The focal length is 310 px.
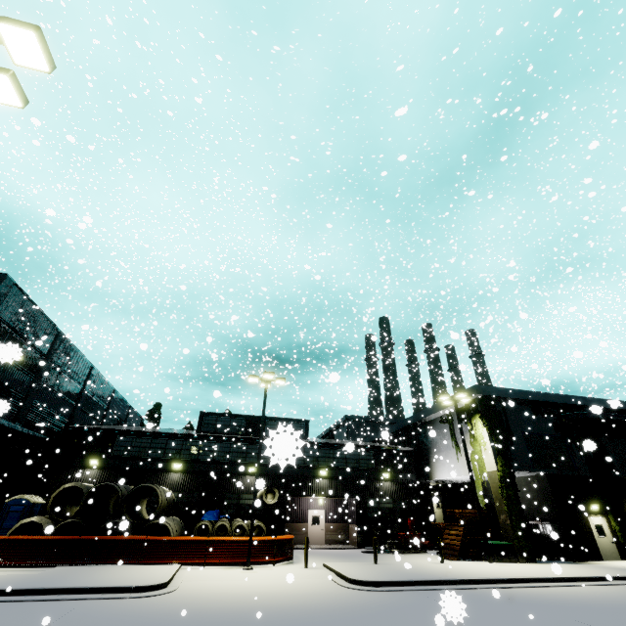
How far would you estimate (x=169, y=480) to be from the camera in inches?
967

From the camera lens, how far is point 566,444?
24094 mm

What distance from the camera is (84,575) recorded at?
12.7m

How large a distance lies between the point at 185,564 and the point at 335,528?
1564 cm

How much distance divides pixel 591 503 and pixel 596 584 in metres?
10.1

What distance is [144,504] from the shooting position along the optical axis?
2170cm

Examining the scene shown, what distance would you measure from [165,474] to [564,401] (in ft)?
105

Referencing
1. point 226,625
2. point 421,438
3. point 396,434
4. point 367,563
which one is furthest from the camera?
point 396,434

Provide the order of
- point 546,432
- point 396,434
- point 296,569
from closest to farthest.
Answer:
point 296,569
point 546,432
point 396,434

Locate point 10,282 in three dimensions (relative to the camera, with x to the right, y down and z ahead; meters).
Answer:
(-19.90, -2.03, 20.58)

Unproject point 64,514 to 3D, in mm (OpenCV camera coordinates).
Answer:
(-15198, 12332, 19109)

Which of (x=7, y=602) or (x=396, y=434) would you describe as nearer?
(x=7, y=602)

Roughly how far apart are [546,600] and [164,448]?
25173mm

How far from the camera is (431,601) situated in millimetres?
11336

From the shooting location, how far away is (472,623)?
9.12 meters

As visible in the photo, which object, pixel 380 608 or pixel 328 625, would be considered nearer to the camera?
pixel 328 625

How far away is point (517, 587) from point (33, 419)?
3368cm

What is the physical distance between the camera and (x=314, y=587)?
1291 cm

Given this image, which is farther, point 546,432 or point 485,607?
point 546,432

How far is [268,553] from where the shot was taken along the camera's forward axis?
16.9 m

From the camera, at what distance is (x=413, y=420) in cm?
3116

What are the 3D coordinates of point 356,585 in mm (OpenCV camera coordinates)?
(1817, 11368, 13062)

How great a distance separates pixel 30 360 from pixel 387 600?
2836cm
